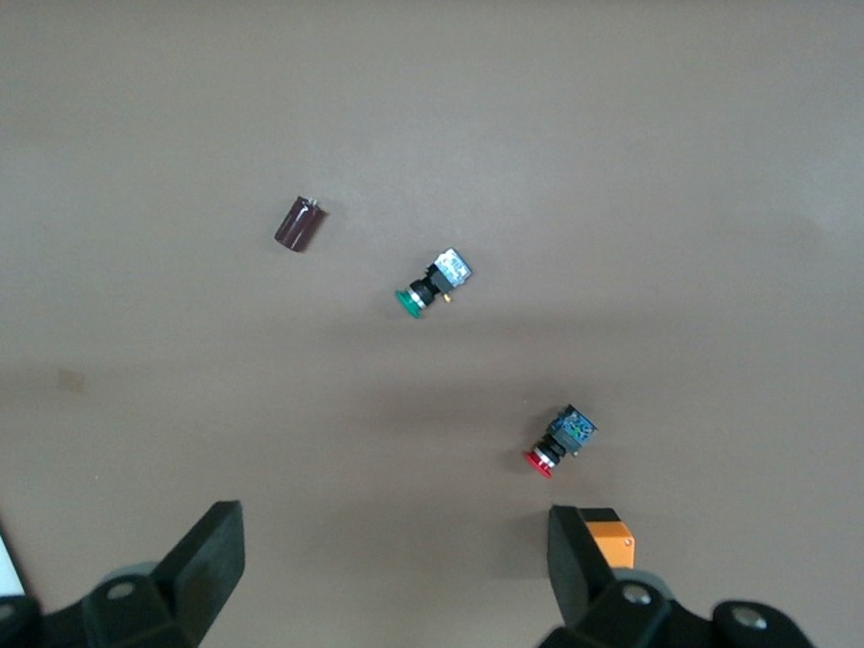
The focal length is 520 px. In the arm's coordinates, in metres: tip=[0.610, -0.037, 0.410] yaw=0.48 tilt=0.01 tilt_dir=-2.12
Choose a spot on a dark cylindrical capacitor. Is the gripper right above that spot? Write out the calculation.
Dark cylindrical capacitor: at (304, 216)
Going straight down, the gripper lands at: (426, 334)
Offset right in the picture ≈ -0.121 m
Offset up in the picture ≈ 0.127 m
Picture right, in the arm's axes = (cos(yaw), sin(yaw)) = (cos(0.48), sin(0.48)) = (0.887, 0.462)
Picture up, in the arm's axes = (-sin(yaw), cos(yaw)) = (-0.462, 0.887)
Move = offset right × picture right + offset up × picture up = -0.121 × (0.887, 0.462) + 0.127 × (-0.462, 0.887) = (-0.166, 0.057) m
Goal = tip + move = (0.610, -0.037) + (-0.166, 0.057) = (0.444, 0.020) m
Distance to move = √((-0.166)² + 0.057²) = 0.176 m
Lined up (within 0.02 m)? 0.176 ≥ 0.02, so no
